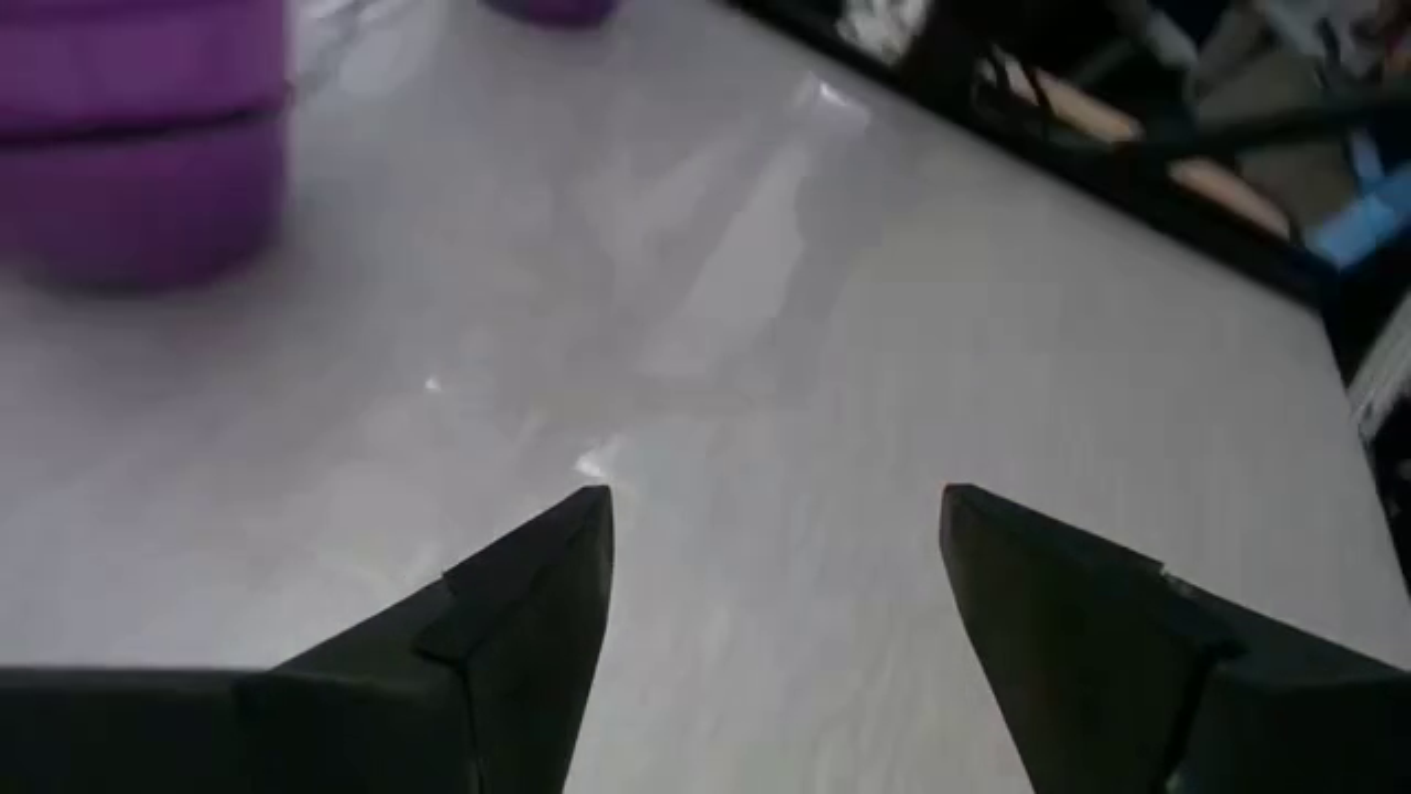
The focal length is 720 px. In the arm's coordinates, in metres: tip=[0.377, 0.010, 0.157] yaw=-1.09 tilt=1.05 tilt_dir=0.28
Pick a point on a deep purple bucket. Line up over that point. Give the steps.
Deep purple bucket: at (144, 89)
Spot straight below the gripper: (583, 753)
Error right in the image ~ -0.163 m
Error up in the image ~ 0.146 m
Image right, in the arm's axes = (cos(yaw), sin(yaw)) = (cos(-1.09), sin(-1.09)) = (0.462, -0.887)
Image up, in the arm's axes = (-sin(yaw), cos(yaw)) = (0.887, 0.462)
Move = error right * image right + error up * image up = -0.163 * (0.462, -0.887) + 0.146 * (0.887, 0.462) = (0.054, 0.212) m
New position = tip + move = (0.377, 0.010) + (0.054, 0.212) = (0.431, 0.222) m
Distance to move = sqrt(0.054**2 + 0.212**2) = 0.219 m
Lined up already (within 0.02 m)? 0.219 >= 0.02, so no
